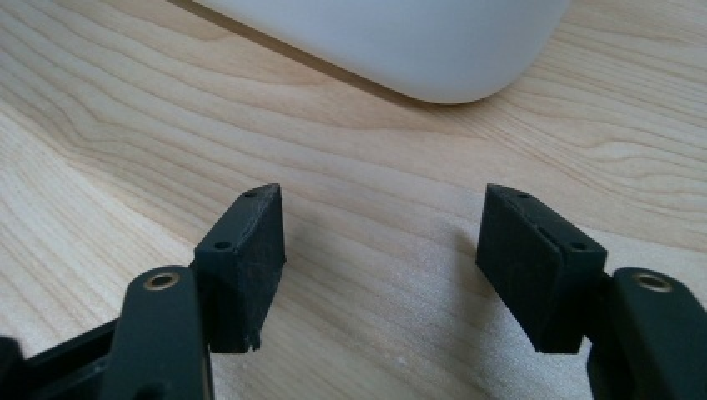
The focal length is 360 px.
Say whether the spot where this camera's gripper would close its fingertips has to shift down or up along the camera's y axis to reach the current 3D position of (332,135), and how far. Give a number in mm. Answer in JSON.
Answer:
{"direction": "up", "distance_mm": 29}

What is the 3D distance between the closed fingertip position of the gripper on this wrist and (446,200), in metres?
0.022

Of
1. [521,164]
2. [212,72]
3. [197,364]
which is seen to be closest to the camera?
[197,364]

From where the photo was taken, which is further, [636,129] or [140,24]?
[140,24]

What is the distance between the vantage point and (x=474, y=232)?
0.110 m

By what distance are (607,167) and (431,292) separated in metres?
0.077

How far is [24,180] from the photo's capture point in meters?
0.119

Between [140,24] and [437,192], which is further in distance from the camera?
[140,24]

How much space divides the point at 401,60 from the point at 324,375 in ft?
0.304

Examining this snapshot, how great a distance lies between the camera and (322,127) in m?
0.130

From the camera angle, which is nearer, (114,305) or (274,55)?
(114,305)

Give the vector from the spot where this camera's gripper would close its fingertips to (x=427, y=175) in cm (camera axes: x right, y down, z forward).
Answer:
(1.6, -1.4, 0.7)

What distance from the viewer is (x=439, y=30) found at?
98 mm

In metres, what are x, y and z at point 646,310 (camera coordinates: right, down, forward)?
(0.043, 0.016, 0.053)

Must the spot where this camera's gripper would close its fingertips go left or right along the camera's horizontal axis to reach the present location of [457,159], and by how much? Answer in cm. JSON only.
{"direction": "right", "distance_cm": 2.7}

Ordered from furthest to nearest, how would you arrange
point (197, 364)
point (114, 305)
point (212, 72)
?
1. point (212, 72)
2. point (114, 305)
3. point (197, 364)

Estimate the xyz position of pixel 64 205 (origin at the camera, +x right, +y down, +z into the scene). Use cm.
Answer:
(-9.2, 0.2, 11.4)

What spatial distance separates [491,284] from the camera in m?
0.095

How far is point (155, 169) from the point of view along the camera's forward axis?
0.121m

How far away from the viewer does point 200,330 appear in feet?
0.164

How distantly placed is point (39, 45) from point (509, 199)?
0.193m

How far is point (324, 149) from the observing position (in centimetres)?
12.5

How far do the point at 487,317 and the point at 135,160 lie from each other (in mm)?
122

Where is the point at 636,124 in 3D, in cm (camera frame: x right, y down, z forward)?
(10.4, -2.8, 13.1)

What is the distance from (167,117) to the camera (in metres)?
0.132

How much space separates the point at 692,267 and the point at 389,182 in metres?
0.092

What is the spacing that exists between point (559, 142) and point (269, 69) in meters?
0.112
